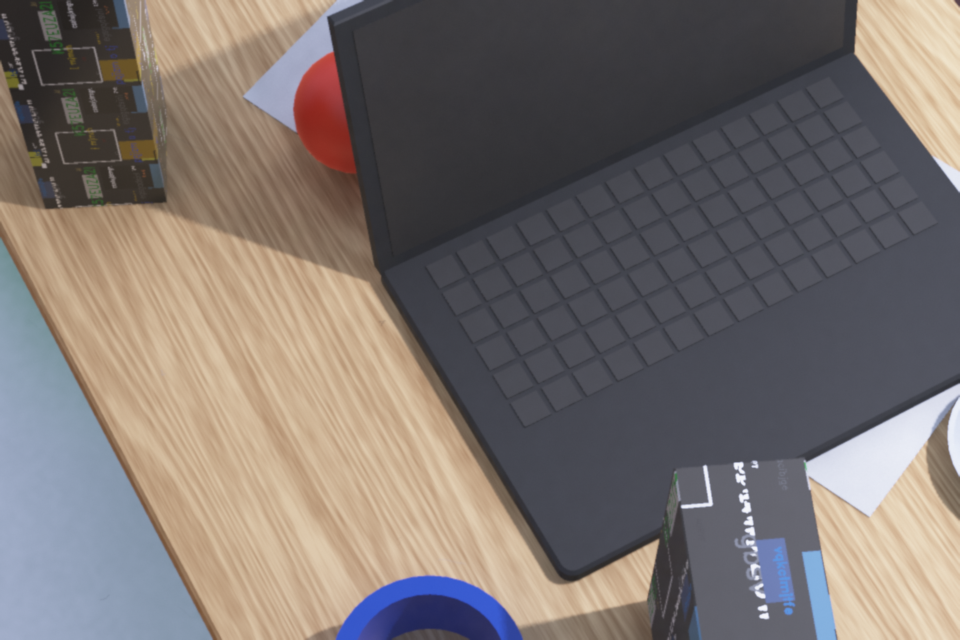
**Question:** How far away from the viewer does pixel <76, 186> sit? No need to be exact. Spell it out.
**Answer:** One hundred twenty-six centimetres

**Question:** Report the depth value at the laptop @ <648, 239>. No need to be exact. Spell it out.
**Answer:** One hundred twenty-six centimetres

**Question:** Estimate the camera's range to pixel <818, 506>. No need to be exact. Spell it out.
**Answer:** One hundred twenty centimetres

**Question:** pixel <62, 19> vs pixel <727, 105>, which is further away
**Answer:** Pixel <727, 105>

